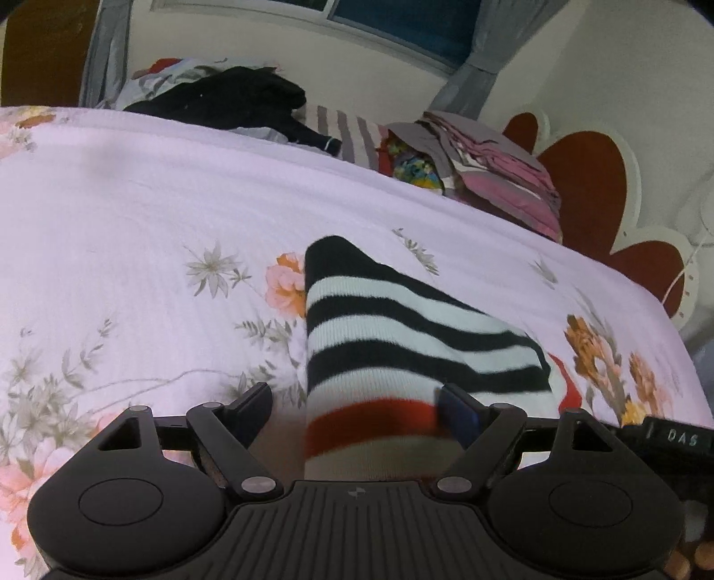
Query: Distance of the point at (323, 103) from the lens? Give it in inches.
Result: 56.5 in.
Query: The point at (143, 196) from the point at (593, 132), distance? Give it in inches.
Result: 60.5 in.
Query: Please give distance of the point at (570, 238) from the point at (390, 568). Give it in inches.
Result: 54.8 in.
Query: Depth ordering question: the point at (529, 162) in front of the point at (143, 196) relative to the camera? True or false?
Result: False.
Query: How far off is the point at (570, 238) from whoever took this picture? Give it in inches.
Result: 43.3 in.
Query: Is the point at (390, 568) located more distant from the camera compared to the point at (404, 150)? True or false?
Result: False.
Query: depth from camera for the point at (593, 132)
Give it in inches.
Result: 38.7 in.
